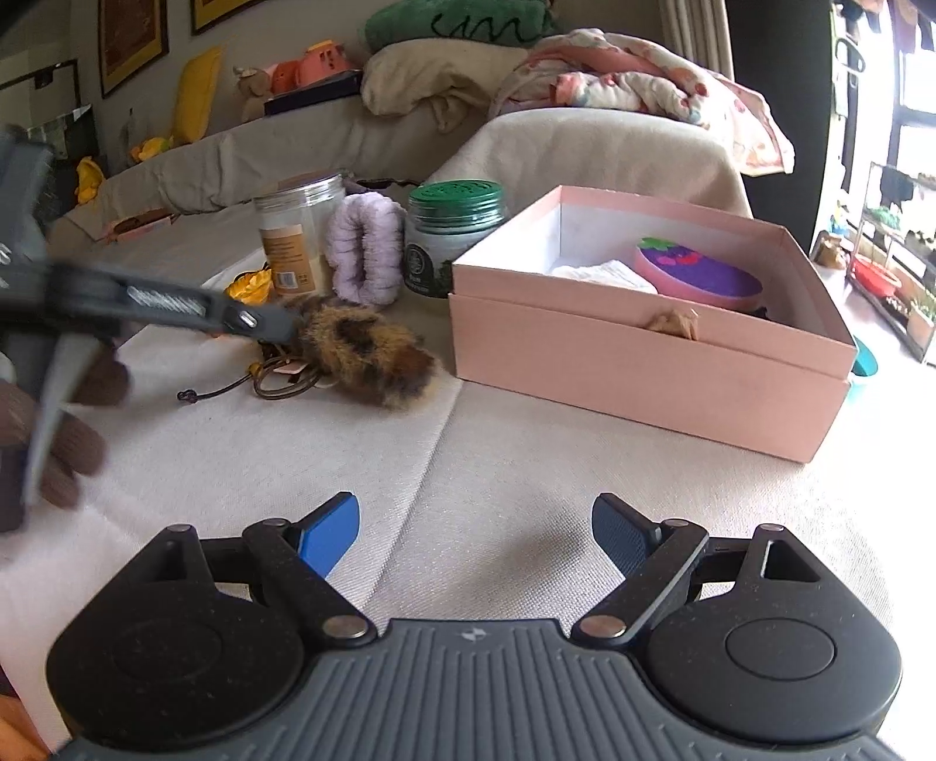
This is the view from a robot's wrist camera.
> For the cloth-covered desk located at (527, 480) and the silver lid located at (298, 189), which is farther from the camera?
silver lid
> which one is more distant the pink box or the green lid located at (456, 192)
green lid
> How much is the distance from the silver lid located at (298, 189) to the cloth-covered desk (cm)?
24.7
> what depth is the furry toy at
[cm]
21.0
